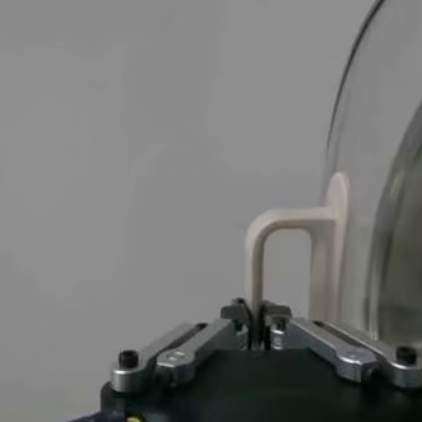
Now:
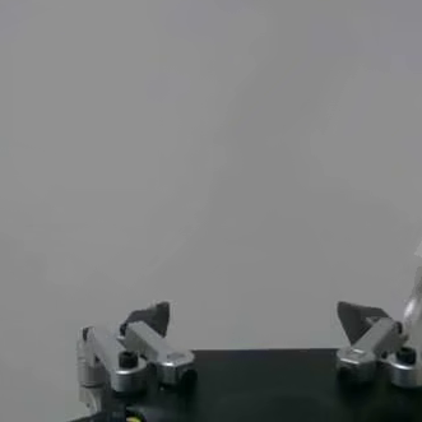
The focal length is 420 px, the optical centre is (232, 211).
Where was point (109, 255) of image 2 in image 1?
[56, 283]
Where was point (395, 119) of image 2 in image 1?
[325, 56]
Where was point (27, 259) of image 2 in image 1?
out of view
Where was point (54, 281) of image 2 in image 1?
[7, 324]
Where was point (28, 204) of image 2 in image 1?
out of view
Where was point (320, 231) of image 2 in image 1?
[273, 200]
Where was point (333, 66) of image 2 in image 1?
[242, 11]
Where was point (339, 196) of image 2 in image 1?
[284, 158]
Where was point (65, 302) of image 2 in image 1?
[27, 342]
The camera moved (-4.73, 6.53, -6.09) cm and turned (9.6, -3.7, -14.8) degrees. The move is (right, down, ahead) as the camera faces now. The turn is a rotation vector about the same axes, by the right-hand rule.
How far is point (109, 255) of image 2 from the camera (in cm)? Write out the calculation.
In image 1: (56, 283)
Lens distortion: small
Without the rotation = (56, 283) rotated by (-9.6, 3.7, 14.8) degrees = (60, 309)
Disparity in y = 309 - 255 = 54 px
Pixels from centre = 309 - 211 = 98 px
Depth = (focal length · move down - pixels from centre · move ahead) / disparity = (420 · 6.53 - 98 · (-6.09)) / 54 = (2742.6 - (-596.82)) / 54 = 3339.42 / 54 = 61.8 cm
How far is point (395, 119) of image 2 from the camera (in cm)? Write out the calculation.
In image 1: (325, 56)
Lens distortion: small
Without the rotation = (325, 56) rotated by (-9.6, 3.7, 14.8) degrees = (376, 160)
Disparity in y = 160 - 119 = 41 px
Pixels from centre = 160 - 211 = -51 px
Depth = (focal length · move down - pixels from centre · move ahead) / disparity = (420 · 6.53 - (-51) · (-6.09)) / 41 = (2742.6 - 310.59) / 41 = 2432.01 / 41 = 59.3 cm
